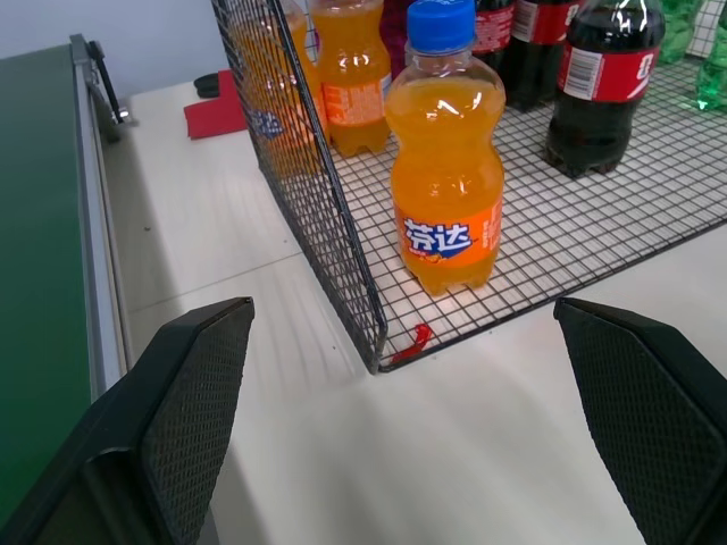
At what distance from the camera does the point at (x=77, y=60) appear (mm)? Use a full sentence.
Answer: Relative to the camera, the point at (x=77, y=60) sits at a depth of 451 mm.
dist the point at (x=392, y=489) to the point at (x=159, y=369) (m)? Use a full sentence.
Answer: The real-world distance between the point at (x=392, y=489) and the point at (x=159, y=369) is approximately 0.169 m.
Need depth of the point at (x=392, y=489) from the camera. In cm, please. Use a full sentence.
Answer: The point at (x=392, y=489) appears at a camera distance of 20.6 cm.
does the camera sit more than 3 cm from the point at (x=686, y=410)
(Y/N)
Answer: Y
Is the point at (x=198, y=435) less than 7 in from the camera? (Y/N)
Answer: Y
